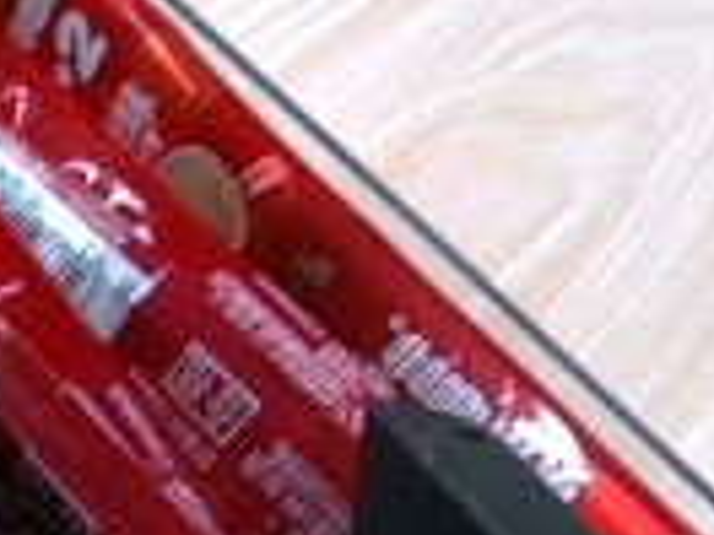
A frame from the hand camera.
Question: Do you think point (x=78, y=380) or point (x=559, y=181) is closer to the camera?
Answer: Point (x=78, y=380).

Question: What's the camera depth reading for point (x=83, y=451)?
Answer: 99 mm.

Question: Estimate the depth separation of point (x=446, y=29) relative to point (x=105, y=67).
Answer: 134 mm.

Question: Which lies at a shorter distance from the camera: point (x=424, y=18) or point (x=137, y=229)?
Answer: Point (x=137, y=229).

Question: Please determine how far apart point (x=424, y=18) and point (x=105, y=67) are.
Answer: 144 mm.

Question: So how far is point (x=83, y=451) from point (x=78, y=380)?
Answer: 8 mm.

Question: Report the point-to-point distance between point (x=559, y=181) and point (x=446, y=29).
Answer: 44 mm.

